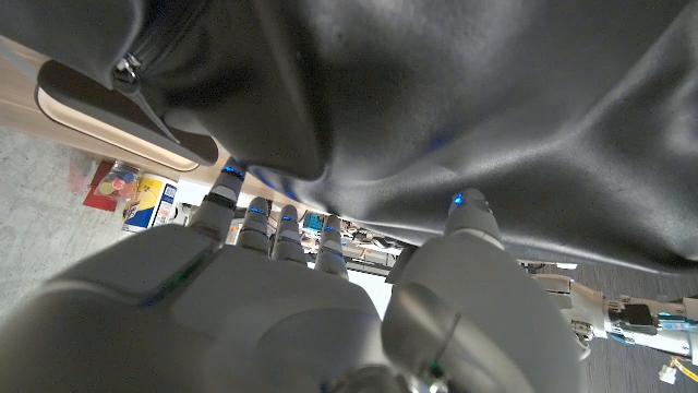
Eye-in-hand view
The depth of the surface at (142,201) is 77.7 cm.
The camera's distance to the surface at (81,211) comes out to 80.1 cm.
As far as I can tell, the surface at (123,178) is 76.0 cm from the camera.
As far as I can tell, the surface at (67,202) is 73.6 cm from the camera.
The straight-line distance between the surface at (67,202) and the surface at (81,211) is 7.5 cm.
